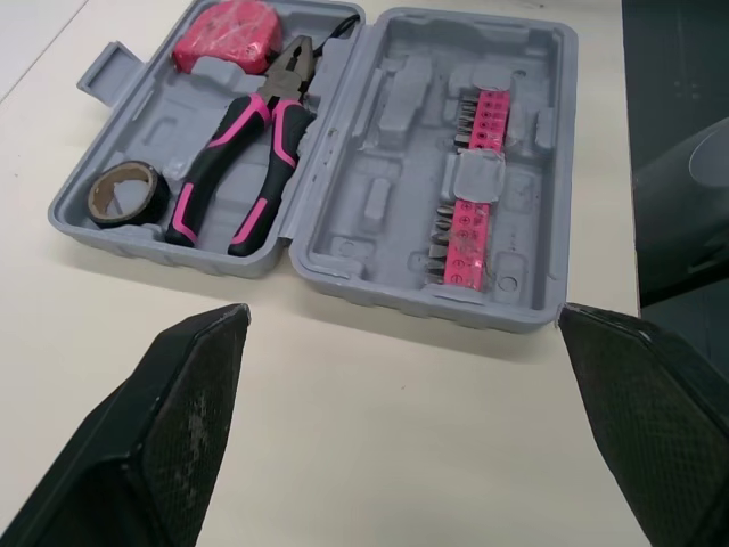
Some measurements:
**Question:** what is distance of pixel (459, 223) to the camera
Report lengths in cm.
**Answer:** 20.6 centimetres.

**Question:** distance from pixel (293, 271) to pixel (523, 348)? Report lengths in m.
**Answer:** 0.110 metres.

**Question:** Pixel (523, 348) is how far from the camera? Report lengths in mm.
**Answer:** 193 millimetres.

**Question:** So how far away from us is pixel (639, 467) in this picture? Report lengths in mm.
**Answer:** 73 millimetres.

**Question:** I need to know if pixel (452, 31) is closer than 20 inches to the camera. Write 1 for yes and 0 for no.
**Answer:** 1

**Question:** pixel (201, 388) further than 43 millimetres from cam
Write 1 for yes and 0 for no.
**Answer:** 1

